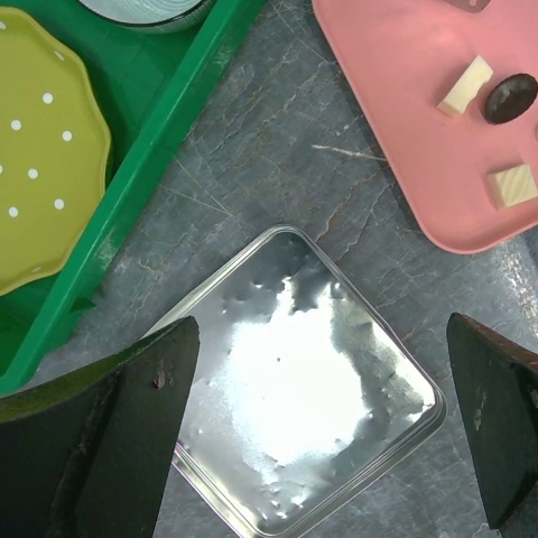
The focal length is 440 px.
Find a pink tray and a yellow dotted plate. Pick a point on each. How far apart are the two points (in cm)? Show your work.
Pink tray: at (401, 50), depth ≈ 29.4 cm
Yellow dotted plate: at (35, 131), depth ≈ 30.5 cm
Offset across the image ≈ 26.0 cm
Depth offset = 30.5 - 29.4 = 1.1 cm
Distance = √(offset across the image² + depth offset²) = √(26.0² + 1.1²) = 26.0 cm
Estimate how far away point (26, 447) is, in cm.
6.5
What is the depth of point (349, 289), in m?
0.313
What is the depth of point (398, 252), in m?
0.310
